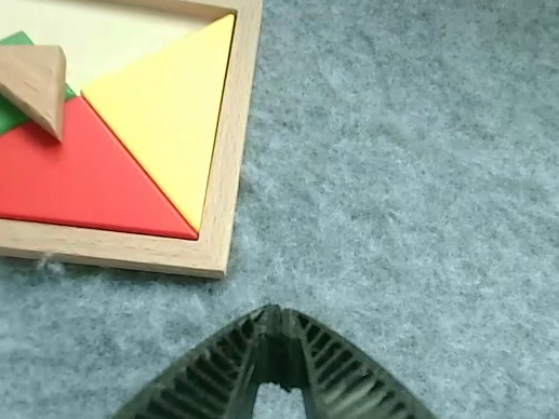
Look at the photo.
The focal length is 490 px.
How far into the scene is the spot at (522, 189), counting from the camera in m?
approximately 0.19 metres
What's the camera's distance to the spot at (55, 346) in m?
approximately 0.15 metres
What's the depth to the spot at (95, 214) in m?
approximately 0.16 metres
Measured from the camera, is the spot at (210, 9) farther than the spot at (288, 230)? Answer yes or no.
yes
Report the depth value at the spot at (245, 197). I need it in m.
approximately 0.18 metres
